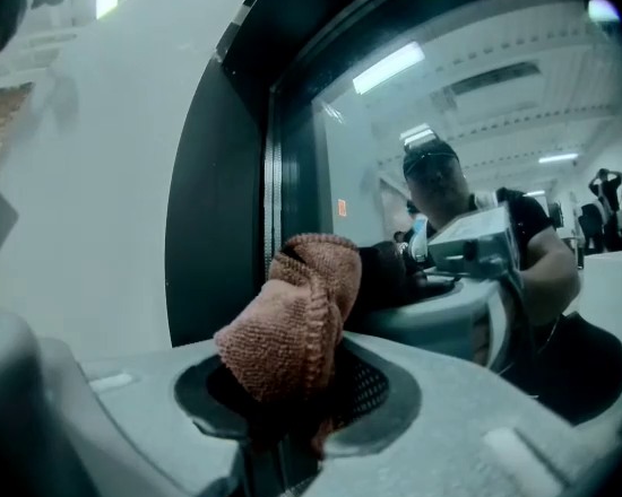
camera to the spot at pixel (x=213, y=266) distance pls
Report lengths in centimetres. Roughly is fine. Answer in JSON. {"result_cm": 15}
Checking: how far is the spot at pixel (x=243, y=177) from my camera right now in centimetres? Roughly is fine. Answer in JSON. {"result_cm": 18}
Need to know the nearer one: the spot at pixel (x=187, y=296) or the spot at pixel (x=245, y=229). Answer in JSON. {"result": "spot at pixel (x=187, y=296)"}
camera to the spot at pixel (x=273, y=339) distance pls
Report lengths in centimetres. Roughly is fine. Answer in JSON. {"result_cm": 6}
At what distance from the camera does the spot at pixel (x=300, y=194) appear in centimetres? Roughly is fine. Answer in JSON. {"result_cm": 23}
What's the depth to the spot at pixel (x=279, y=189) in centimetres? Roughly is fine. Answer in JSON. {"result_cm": 20}
